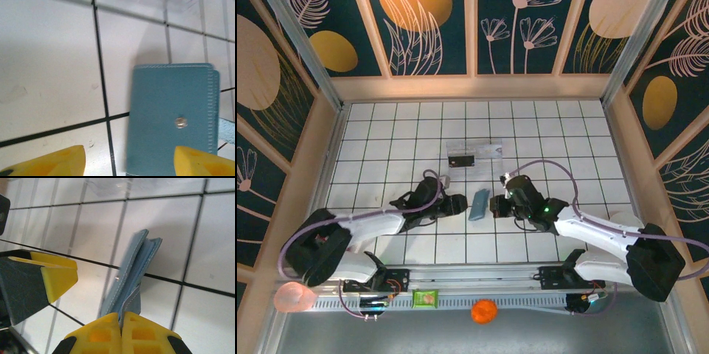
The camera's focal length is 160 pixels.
(1) I need to know whether the holder @ (171, 119) is less than 3 cm from the hand's fingertips.
[a] Yes [b] No
Solution: [b]
